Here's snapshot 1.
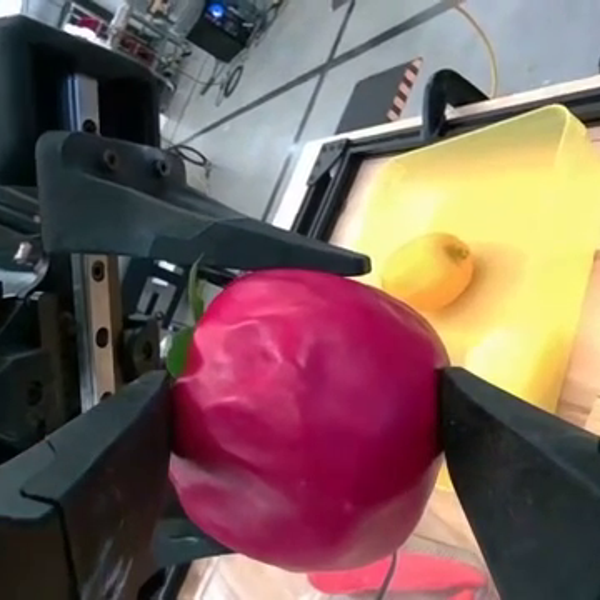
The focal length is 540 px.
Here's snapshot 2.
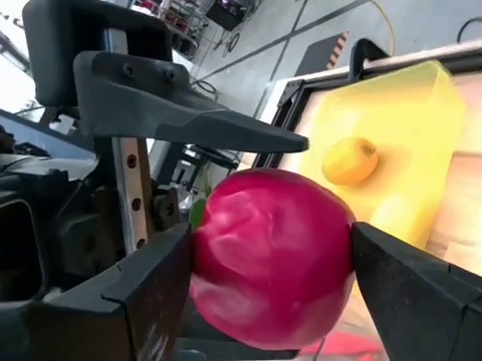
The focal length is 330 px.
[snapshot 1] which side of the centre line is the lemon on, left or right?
right
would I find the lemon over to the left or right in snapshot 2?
right
